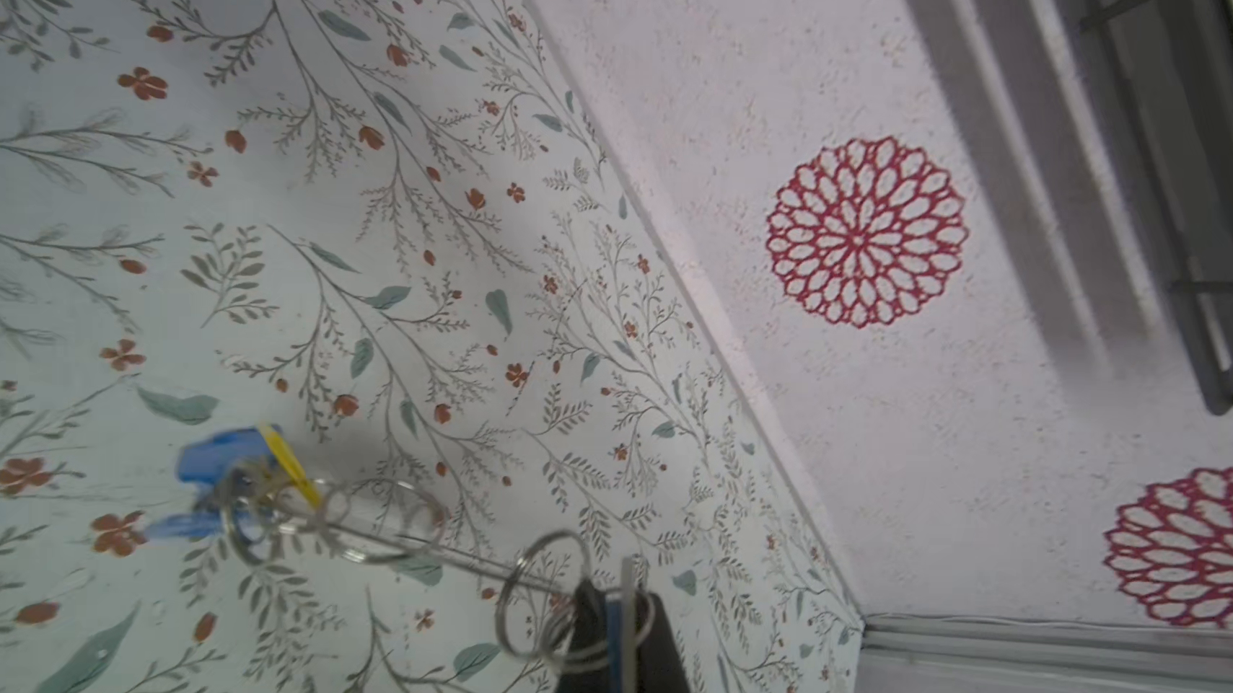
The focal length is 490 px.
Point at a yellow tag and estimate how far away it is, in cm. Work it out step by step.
Position in the image: (275, 442)
Edges: (262, 424), (320, 506)
Size in the image = √((320 - 262)² + (506 - 424)²) = 100 px
True size ≈ 4.6 cm
Depth = focal length · true size / size in the image = 490 · 4.6 / 100 = 22.5 cm
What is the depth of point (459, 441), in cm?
30.0
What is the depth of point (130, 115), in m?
0.230
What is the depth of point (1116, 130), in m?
0.275
